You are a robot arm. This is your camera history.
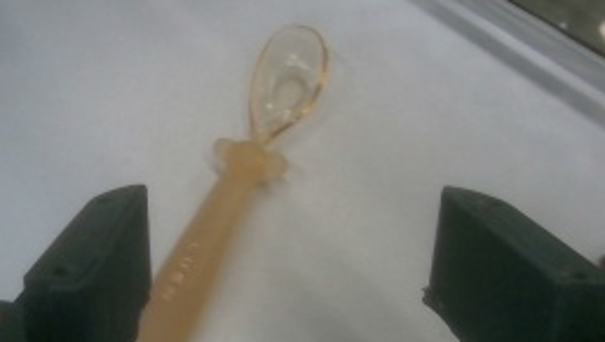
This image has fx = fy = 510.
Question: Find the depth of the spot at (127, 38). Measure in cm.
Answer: Depth: 21.9cm.

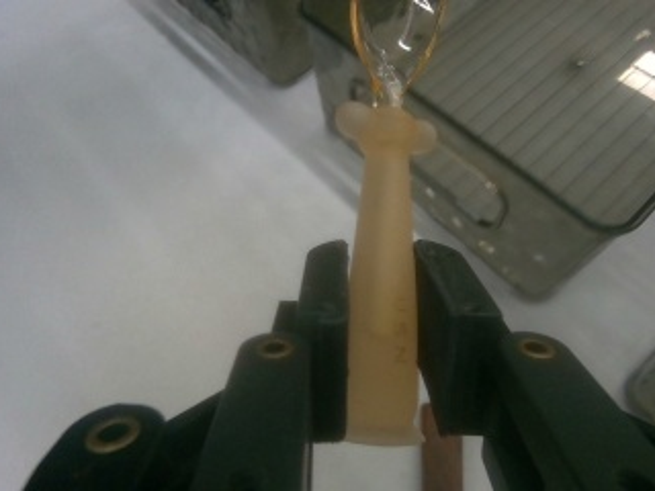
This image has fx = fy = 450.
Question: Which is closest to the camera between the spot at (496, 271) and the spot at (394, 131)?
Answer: Looks like the spot at (394, 131).

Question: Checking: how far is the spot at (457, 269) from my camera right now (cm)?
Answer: 8.4cm.

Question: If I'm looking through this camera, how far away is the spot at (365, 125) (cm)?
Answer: It's roughly 10.5cm from the lens.

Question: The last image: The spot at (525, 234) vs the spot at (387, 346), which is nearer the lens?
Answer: Closer: the spot at (387, 346)

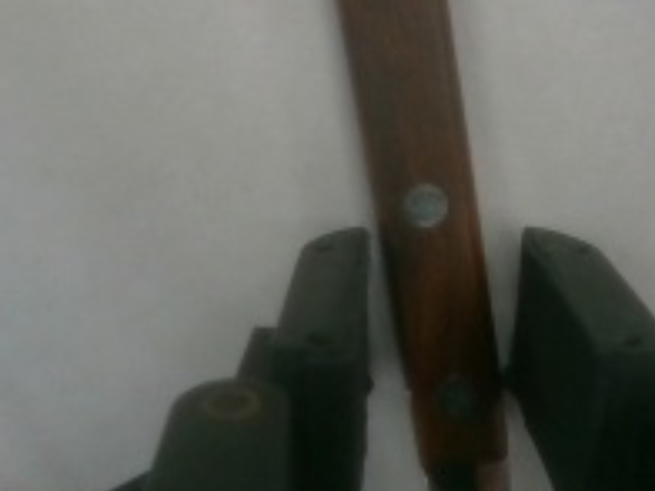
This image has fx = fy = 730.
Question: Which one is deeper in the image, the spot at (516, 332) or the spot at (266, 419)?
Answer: It would be the spot at (516, 332).

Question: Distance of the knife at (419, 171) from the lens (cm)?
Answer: 8.6cm from the camera.

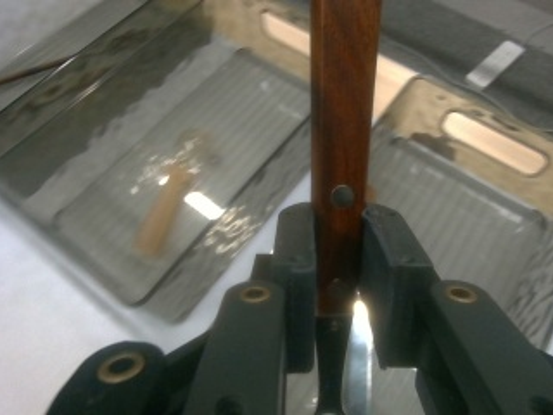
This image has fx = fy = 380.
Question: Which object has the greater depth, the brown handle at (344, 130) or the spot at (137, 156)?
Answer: The spot at (137, 156), I'd say.

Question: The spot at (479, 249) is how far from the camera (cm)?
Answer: Around 29.5cm.

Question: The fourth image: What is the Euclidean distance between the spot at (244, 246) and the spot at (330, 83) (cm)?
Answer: About 23.8cm.

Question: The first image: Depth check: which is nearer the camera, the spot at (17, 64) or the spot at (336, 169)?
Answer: the spot at (336, 169)

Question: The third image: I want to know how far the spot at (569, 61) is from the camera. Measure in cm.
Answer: 10.6cm or so.

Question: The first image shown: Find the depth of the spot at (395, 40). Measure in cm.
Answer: I'd say 21.1cm.

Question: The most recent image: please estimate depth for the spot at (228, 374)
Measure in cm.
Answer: The depth is 5.0cm.

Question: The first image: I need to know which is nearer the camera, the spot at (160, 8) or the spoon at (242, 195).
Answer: The spoon at (242, 195) is in front.

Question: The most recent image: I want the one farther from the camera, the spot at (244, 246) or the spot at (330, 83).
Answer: The spot at (244, 246) is the more distant one.

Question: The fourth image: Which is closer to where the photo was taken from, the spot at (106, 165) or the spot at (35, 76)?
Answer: The spot at (106, 165) is closer.

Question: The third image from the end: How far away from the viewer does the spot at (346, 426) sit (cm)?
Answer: Maybe 7.5cm.

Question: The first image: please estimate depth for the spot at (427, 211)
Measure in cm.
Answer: About 17.3cm.

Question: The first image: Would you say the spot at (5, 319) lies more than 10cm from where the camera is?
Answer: no

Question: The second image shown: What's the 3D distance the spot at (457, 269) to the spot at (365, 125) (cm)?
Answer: It comes to 4.2cm.

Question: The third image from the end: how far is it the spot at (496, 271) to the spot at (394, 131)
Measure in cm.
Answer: Around 12.9cm.

